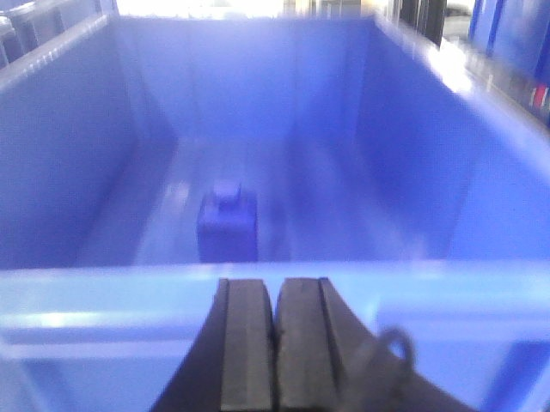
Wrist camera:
What's the difference between how far point (202, 81) is and how far point (155, 354) is from the camera? Answer: Around 39.7 cm, I think.
I need to know which is nearer the camera, point (458, 252) or point (113, 281). Answer: I'd say point (113, 281).
Tell me the distance from the viewpoint to point (421, 243). Answer: Depth: 35.9 cm.
How far is point (109, 332) from where the picture was taken? Answer: The camera is 13.6 cm from point (109, 332).
